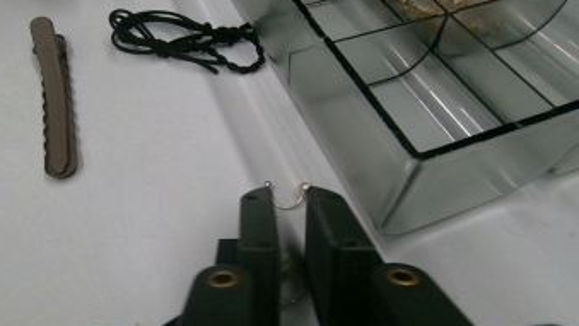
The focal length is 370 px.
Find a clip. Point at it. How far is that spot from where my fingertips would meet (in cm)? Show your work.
Where the fingertips would meet: pixel (286, 214), depth ≈ 11.2 cm
Clip: pixel (50, 43), depth ≈ 15.5 cm
Forward = object depth - fingertip depth = 15.5 - 11.2 = 4.3 cm
Right of the fingertips ≈ -9.6 cm
Down from the fingertips ≈ -6.9 cm
Straight-line distance = √(forward² + right² + down²) = √(4.3² + (-9.6)² + (-6.9)²) = 12.6 cm
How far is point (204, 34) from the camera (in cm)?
16.0
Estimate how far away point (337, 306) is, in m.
0.071
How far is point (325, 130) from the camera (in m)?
0.118
